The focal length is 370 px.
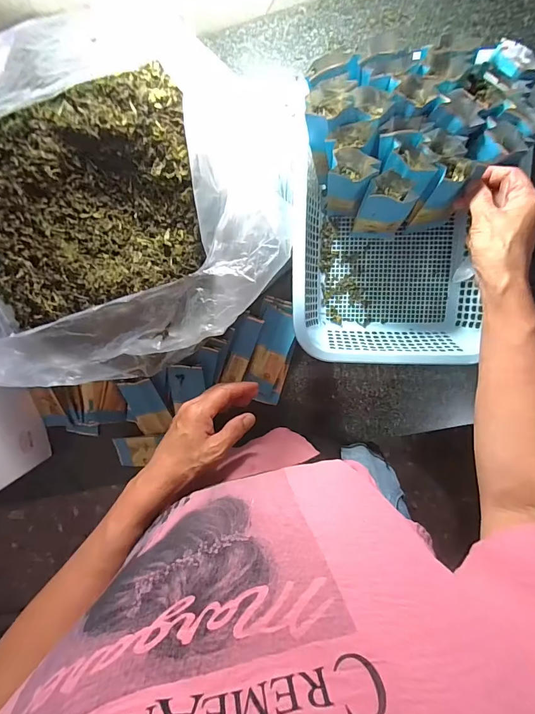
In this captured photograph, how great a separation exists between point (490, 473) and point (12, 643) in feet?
1.452

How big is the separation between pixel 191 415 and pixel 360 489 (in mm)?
182

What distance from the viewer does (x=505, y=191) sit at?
37.3 centimetres

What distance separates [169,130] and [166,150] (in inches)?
0.74

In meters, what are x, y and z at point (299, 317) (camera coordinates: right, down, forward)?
(0.039, -0.048, 0.449)

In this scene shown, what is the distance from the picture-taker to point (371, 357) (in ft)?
1.498

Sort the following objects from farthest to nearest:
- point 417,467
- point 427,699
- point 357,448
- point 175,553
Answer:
1. point 417,467
2. point 357,448
3. point 175,553
4. point 427,699

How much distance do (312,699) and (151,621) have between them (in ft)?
0.319

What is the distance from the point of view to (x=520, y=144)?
1.219ft

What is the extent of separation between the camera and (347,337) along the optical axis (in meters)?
0.503

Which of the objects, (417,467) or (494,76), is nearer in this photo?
(494,76)

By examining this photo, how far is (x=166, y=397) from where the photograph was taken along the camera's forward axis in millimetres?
543

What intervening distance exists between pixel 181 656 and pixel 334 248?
1.530ft

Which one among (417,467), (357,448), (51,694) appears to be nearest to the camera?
(51,694)

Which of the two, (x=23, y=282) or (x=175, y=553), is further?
(x=23, y=282)

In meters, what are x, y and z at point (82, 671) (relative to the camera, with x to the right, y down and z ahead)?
(-0.098, 0.166, 0.195)

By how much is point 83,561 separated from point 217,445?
157mm

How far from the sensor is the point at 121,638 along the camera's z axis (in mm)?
205

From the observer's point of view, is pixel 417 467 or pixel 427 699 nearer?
pixel 427 699

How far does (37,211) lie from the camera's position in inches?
15.81

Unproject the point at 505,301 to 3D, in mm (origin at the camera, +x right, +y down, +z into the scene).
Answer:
(226, -53, 344)

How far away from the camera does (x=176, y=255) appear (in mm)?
415

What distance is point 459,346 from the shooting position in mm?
459
